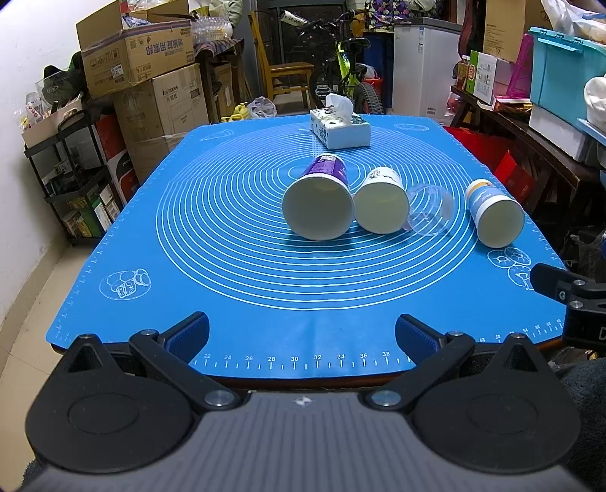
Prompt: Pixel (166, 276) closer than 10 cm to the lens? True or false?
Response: false

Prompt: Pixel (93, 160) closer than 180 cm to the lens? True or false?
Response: true

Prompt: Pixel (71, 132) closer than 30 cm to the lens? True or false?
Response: false

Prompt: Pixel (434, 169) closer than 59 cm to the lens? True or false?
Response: true

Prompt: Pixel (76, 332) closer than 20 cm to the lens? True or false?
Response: false

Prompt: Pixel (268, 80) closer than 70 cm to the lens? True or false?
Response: false

